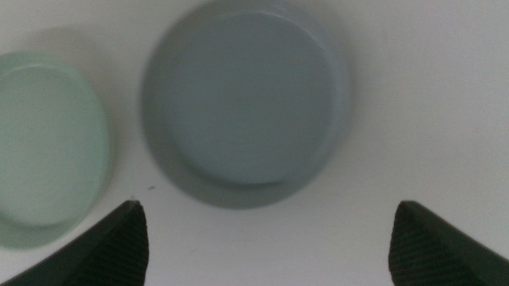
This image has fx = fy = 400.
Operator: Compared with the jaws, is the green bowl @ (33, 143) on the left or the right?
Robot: left
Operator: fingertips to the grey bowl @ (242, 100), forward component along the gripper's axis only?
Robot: about 24.1 cm
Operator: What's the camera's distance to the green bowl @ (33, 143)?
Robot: about 40.2 cm
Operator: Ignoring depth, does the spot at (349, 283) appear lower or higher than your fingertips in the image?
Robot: lower
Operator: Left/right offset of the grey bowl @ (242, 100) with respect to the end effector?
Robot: left: 1.0 cm
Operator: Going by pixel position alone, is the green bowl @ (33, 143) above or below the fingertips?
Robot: above
